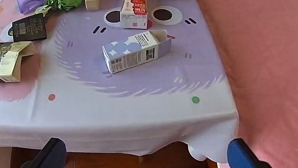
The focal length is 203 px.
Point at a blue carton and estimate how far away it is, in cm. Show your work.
Pixel: (135, 56)
Edges: (105, 61), (170, 38)
Size in the image = √((170 − 105)² + (61 − 38)²) = 69 px
Real size ≈ 11.8 cm
Distance = focal length × real size ÷ size in the image = 203 × 11.8 ÷ 69 = 34.7 cm
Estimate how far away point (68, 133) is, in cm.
29.8
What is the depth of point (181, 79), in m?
0.350
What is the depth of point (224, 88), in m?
0.343
